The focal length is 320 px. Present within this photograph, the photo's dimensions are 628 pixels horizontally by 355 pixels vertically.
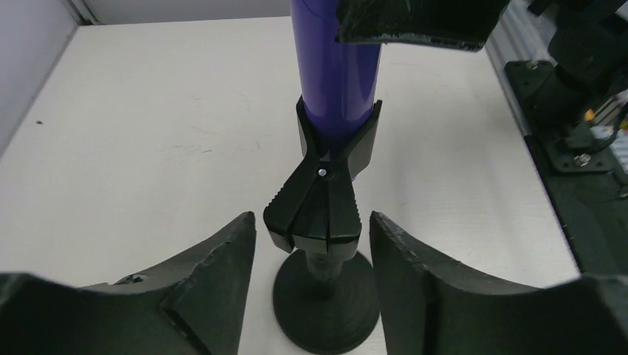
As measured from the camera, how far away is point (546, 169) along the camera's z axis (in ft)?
1.285

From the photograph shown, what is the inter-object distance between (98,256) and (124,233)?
0.035m

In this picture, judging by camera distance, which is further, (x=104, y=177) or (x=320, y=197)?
(x=104, y=177)

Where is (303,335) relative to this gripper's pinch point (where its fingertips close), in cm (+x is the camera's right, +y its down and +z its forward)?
(-1.2, 12.3, 14.2)

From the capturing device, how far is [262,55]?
1.698 ft

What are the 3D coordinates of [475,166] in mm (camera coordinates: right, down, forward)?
(195, -18, 398)

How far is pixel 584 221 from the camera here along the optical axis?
0.355m

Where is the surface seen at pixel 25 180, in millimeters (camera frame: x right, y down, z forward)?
(-382, 0, 413)

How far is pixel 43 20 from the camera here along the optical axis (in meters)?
0.527

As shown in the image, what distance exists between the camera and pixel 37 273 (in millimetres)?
350

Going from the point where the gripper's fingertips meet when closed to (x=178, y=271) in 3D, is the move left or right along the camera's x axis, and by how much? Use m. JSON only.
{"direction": "left", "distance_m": 0.034}

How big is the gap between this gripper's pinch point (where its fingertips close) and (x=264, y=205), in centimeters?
24.1

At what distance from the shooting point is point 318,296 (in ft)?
1.010

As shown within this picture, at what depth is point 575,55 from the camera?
34.2cm

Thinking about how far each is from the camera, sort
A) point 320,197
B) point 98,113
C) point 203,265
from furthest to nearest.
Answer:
point 98,113 → point 320,197 → point 203,265

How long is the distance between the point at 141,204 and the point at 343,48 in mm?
367

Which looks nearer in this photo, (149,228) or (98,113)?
(149,228)

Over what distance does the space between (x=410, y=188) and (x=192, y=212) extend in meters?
0.262

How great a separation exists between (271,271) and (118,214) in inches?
7.97

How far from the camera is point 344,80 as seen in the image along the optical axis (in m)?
0.116

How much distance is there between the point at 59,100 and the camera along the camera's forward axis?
485mm

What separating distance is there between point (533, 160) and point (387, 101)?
0.663 ft

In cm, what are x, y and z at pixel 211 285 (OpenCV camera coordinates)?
(-2.7, 2.7, 8.2)

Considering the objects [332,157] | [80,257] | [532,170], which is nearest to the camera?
[332,157]

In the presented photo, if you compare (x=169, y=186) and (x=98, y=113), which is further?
(x=98, y=113)

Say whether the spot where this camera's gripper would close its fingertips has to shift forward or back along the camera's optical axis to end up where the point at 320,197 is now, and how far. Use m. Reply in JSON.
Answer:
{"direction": "back", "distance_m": 0.018}

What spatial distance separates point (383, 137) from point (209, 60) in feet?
1.015
